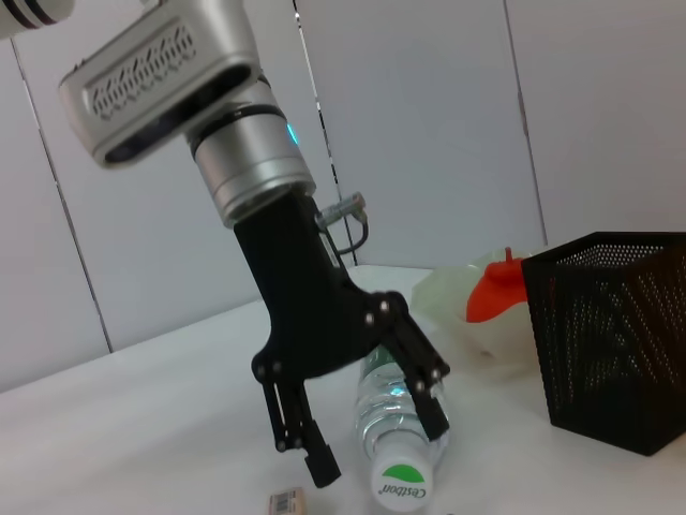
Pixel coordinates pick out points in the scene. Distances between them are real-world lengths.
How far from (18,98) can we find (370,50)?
0.453 meters

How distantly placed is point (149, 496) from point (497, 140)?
1.728ft

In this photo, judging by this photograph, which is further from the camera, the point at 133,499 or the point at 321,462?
the point at 133,499

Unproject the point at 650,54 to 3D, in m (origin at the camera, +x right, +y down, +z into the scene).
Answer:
(0.264, -0.181, 0.578)

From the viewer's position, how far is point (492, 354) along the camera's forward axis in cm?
52.9

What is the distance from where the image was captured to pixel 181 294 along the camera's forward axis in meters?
0.933

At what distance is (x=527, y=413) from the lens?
0.440 metres

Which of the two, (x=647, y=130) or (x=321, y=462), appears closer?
(x=321, y=462)

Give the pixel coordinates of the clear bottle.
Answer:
(396, 430)

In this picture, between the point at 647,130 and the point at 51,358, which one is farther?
the point at 51,358

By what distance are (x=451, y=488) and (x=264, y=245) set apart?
0.178 m

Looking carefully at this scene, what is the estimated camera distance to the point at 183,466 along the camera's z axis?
484 millimetres

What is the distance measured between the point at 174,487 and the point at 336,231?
645mm

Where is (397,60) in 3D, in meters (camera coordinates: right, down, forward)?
(0.061, -0.260, 0.853)

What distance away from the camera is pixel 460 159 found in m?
0.814

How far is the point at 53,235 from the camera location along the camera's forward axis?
0.845 metres

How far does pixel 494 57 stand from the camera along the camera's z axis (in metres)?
0.722

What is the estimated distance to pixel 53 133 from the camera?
2.737 feet
